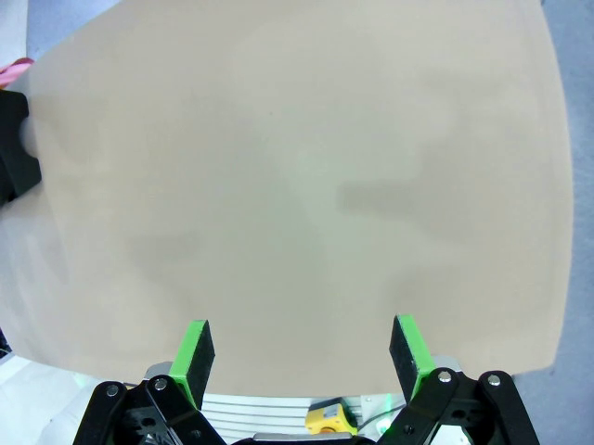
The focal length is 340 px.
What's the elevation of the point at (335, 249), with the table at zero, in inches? 0.0
